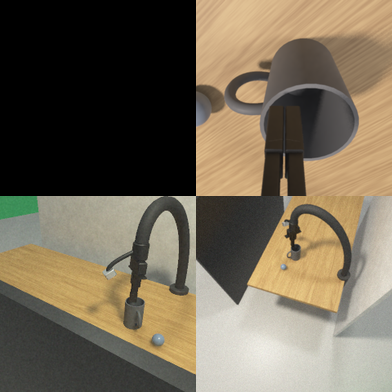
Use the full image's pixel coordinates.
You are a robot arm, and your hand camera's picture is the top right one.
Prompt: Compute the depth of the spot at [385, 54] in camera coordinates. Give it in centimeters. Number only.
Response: 23.1

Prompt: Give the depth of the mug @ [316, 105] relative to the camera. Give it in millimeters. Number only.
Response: 229

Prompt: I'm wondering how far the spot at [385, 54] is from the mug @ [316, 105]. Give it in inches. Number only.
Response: 3.6

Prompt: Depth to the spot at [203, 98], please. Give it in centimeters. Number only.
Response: 23.4

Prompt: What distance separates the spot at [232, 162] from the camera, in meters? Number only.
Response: 0.321

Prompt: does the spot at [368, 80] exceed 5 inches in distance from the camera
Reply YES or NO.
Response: YES.

